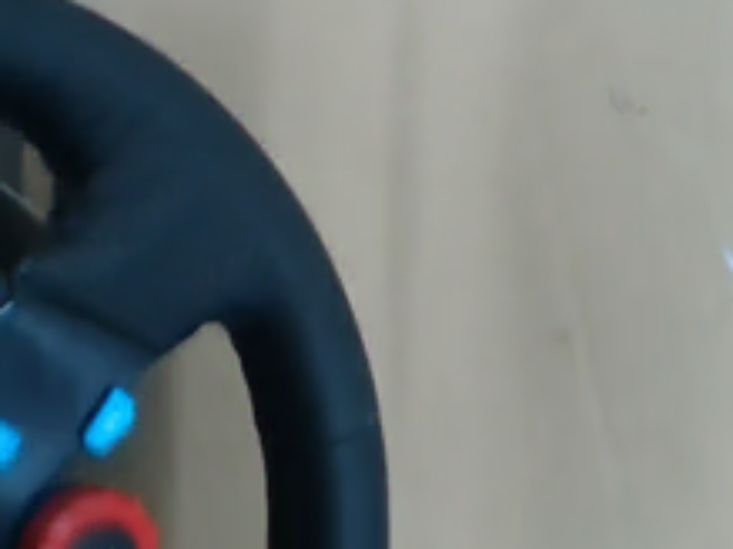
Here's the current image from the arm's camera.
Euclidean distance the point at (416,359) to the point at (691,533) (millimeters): 98
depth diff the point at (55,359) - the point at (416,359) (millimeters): -129
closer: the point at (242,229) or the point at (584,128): point at (242,229)
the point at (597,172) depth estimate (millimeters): 453
